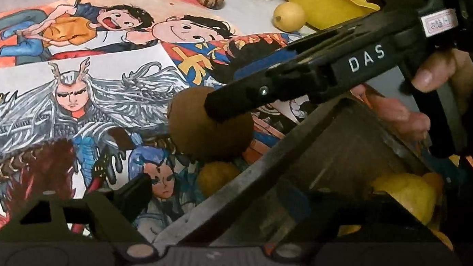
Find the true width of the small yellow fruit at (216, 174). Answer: It measures about 2.7 centimetres.
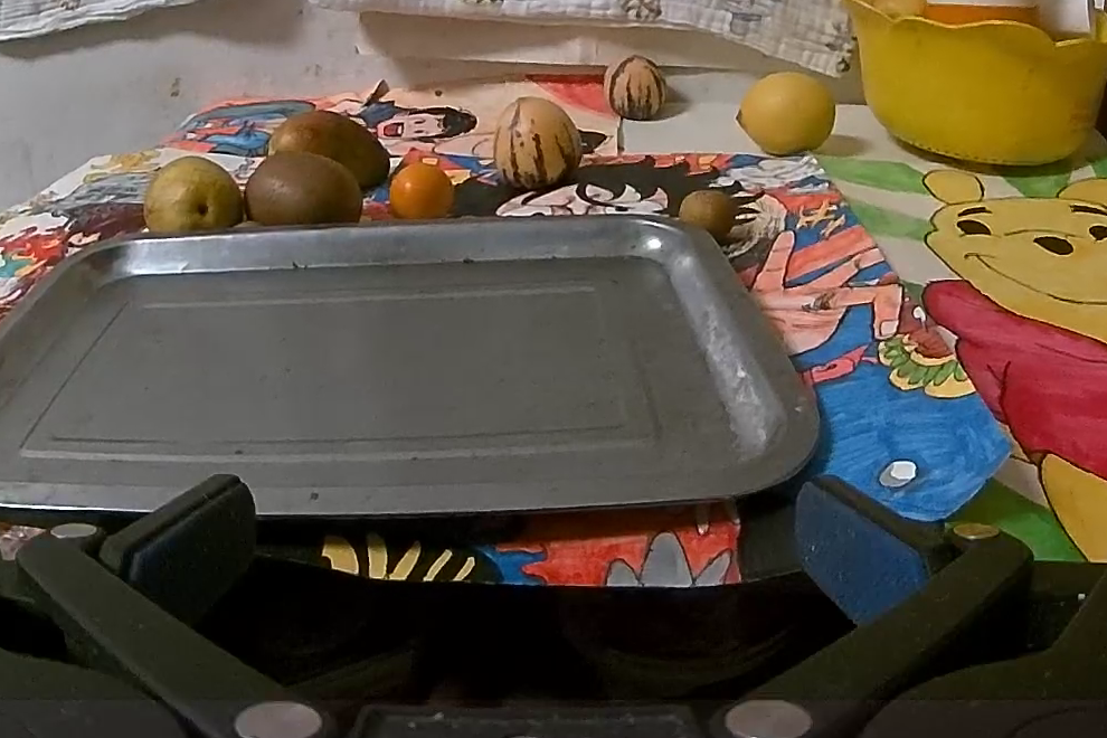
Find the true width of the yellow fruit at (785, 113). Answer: It measures about 5.8 centimetres.
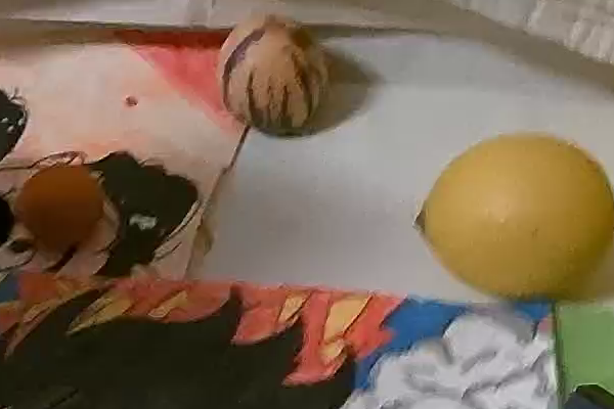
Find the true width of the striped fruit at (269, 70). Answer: It measures about 5.0 centimetres.
